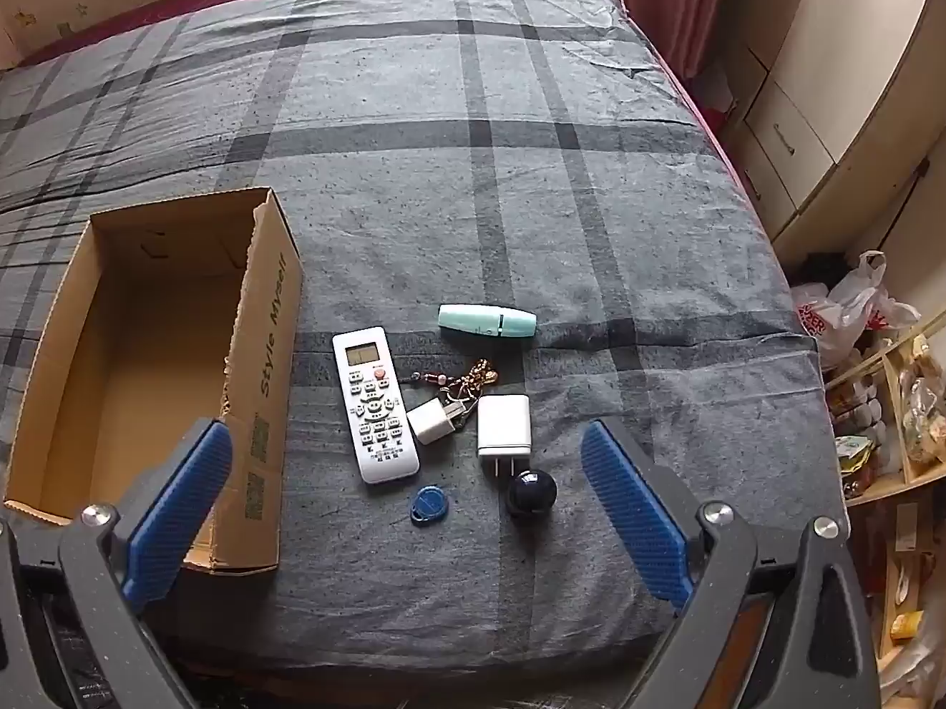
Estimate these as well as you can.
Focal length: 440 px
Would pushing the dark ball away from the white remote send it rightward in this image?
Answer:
yes
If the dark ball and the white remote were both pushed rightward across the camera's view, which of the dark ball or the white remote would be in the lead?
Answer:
the dark ball
